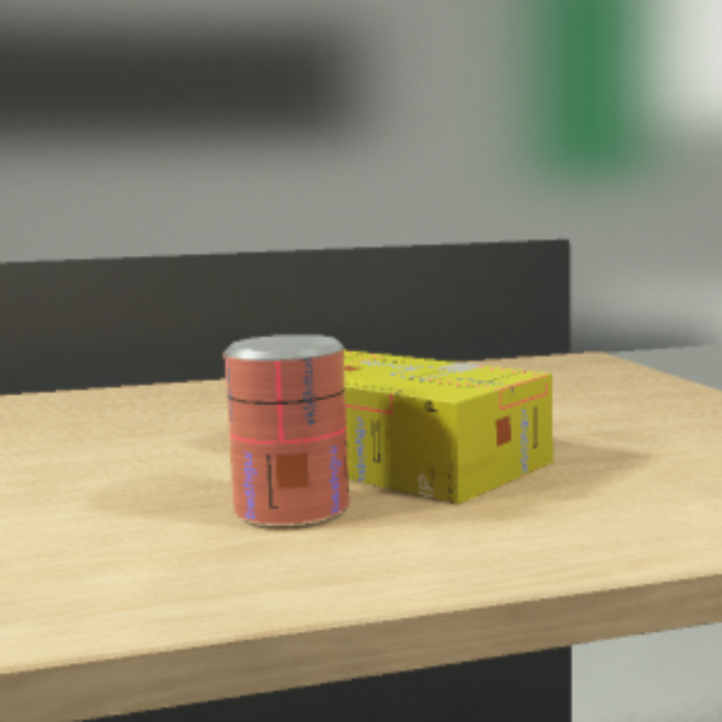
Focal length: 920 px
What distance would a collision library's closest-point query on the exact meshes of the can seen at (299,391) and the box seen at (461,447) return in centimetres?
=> 3.4 cm.
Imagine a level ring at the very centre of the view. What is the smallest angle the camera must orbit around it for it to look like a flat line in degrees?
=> 10 degrees.
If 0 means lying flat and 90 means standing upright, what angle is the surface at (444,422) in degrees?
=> 90 degrees.
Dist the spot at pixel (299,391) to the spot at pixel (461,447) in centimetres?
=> 11.6 cm.
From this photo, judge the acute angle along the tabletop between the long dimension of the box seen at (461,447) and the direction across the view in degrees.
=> 42 degrees.
